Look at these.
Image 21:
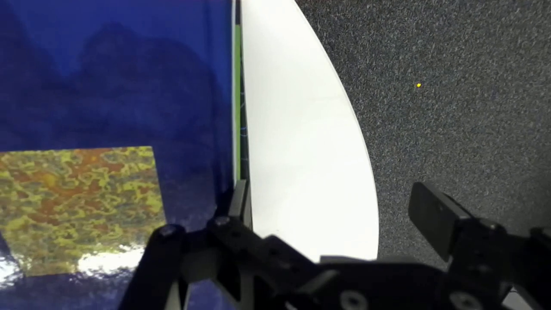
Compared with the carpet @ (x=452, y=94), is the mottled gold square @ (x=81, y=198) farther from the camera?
nope
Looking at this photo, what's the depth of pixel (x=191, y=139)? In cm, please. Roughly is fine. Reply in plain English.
Maybe 13 centimeters.
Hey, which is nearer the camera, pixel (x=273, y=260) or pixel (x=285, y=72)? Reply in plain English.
The closer one is pixel (x=273, y=260).
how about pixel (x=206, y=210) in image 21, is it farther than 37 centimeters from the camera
nope
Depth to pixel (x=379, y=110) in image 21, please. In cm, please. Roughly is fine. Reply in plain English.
Roughly 113 centimeters from the viewpoint.
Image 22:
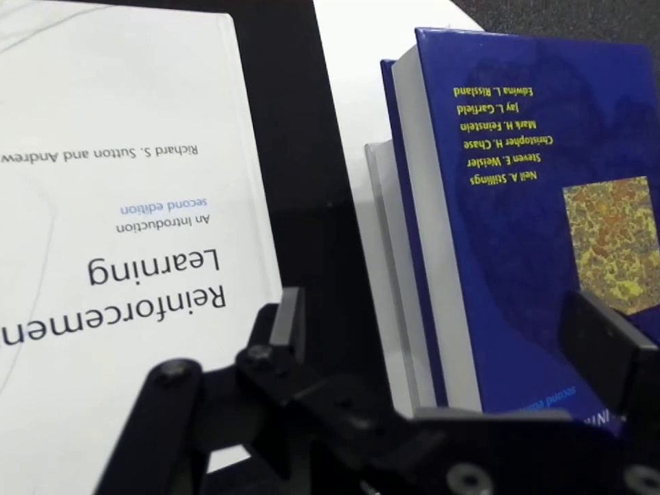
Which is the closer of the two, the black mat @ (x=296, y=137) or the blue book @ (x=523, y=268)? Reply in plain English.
the blue book
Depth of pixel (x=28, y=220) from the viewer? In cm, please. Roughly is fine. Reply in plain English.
About 21 centimeters from the camera.
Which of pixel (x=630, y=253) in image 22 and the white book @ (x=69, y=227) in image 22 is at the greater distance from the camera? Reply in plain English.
Pixel (x=630, y=253) in image 22 is further.
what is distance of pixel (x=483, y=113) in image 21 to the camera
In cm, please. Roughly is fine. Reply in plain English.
Pixel (x=483, y=113) in image 21 sits about 122 centimeters away.
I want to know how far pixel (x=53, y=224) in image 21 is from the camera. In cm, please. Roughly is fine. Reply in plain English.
Depth: 14 centimeters.
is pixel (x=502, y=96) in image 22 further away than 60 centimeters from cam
nope
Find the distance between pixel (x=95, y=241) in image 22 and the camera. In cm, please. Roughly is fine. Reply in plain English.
Looks like 22 centimeters.
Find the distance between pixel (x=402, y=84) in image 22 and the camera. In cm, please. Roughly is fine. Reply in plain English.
Close to 23 centimeters.
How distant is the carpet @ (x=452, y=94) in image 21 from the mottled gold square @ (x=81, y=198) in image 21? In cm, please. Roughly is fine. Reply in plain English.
Somewhere around 131 centimeters.
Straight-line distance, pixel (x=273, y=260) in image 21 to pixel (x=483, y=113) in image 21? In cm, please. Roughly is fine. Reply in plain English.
I'd say 144 centimeters.
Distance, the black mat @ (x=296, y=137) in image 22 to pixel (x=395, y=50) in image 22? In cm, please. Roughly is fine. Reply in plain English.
That's roughly 12 centimeters.
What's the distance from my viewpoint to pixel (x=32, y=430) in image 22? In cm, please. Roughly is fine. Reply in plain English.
Pixel (x=32, y=430) in image 22 sits about 20 centimeters away.
